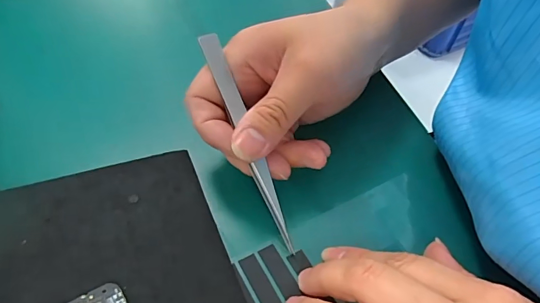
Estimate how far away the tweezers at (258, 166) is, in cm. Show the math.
Edges: (207, 34), (292, 254)
True size across the line of sight: about 12.7 cm
Size in the image = sqrt((292 - 207)^2 + (254 - 34)^2) = 236 px
Focal length: about 400 px
Distance = focal length * true size / size in the image = 400 * 12.7 / 236 = 21.5 cm
